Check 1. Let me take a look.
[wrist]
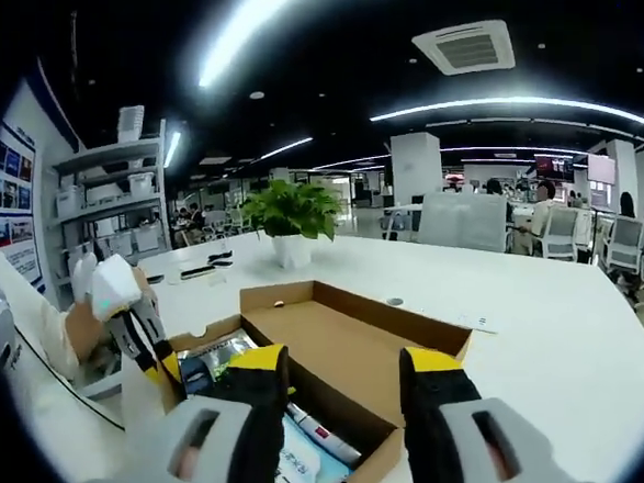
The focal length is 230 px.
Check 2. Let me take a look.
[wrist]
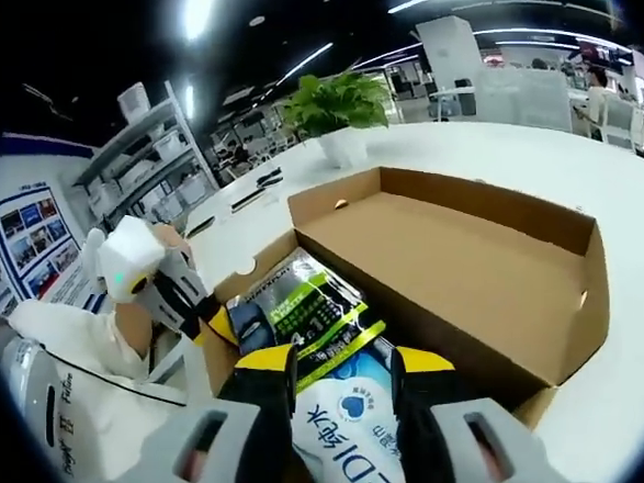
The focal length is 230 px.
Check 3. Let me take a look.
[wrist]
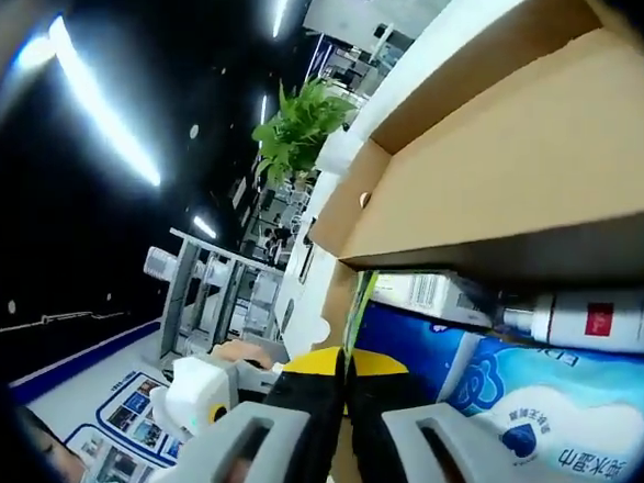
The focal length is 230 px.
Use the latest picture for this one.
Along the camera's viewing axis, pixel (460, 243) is 0.08 m out.
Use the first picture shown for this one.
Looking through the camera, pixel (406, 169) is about 5.14 m away.
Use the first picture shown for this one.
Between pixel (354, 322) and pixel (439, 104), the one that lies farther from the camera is pixel (439, 104).
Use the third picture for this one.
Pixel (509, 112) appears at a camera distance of 0.08 m.
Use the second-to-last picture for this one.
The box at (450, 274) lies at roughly 0.15 m from the camera.
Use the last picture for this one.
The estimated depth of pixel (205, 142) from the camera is 3.01 m.
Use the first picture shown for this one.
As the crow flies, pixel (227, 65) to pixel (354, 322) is 2.90 m.
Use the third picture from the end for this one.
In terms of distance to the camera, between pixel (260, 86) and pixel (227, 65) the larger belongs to pixel (260, 86).
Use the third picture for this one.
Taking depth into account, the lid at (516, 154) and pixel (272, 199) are 5.49 m apart.
